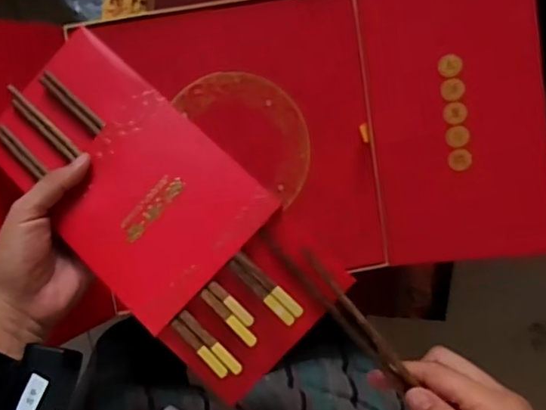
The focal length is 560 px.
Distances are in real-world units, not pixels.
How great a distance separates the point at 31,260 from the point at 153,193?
0.308 feet

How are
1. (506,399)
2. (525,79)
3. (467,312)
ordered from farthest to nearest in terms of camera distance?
(467,312) → (525,79) → (506,399)

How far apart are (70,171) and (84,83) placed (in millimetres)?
70

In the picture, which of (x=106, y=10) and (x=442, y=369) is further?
(x=106, y=10)

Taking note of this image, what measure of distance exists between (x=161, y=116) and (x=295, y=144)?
0.222 meters

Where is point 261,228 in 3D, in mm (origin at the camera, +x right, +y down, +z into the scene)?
(-9, 15, 381)

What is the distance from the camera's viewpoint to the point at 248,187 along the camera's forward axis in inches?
14.81

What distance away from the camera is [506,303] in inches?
59.10

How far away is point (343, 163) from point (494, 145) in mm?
135

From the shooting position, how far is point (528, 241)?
0.590 meters

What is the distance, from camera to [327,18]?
581 millimetres

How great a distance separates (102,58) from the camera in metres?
0.395

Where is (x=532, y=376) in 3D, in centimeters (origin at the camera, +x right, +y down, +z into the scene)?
(61.6, 42.0, 153.2)

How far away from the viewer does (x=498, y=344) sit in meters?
1.500

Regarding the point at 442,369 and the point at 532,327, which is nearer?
the point at 442,369

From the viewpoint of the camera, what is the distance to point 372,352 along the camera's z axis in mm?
391

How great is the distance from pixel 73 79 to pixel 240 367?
233 millimetres

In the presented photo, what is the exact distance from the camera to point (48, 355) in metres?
0.322

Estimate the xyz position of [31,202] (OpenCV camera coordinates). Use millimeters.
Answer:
(-162, -2, 354)

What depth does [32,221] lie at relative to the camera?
35.3 centimetres

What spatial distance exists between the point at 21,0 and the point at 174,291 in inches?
51.02

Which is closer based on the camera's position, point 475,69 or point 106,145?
point 106,145

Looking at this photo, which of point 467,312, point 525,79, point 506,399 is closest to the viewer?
point 506,399
